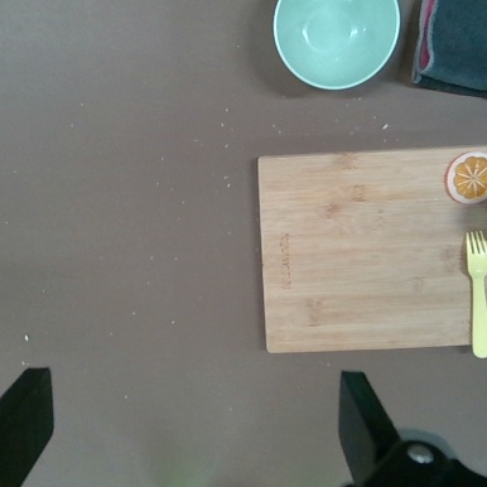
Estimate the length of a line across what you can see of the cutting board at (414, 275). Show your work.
Real size ≈ 23.5 cm
Opposite edges: (409, 150), (417, 346)
Size in pixels = sqrt((417 - 409)^2 + (346 - 150)^2) = 196 px
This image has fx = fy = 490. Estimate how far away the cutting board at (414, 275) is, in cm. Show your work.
Distance = focal length * real size / size in pixels = 490 * 23.5 / 196 = 58.8 cm
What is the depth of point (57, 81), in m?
0.537
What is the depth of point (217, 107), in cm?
53.7
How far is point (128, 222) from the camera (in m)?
0.572
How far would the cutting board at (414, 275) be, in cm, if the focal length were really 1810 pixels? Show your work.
Distance = focal length * real size / size in pixels = 1810 * 23.5 / 196 = 217.0 cm
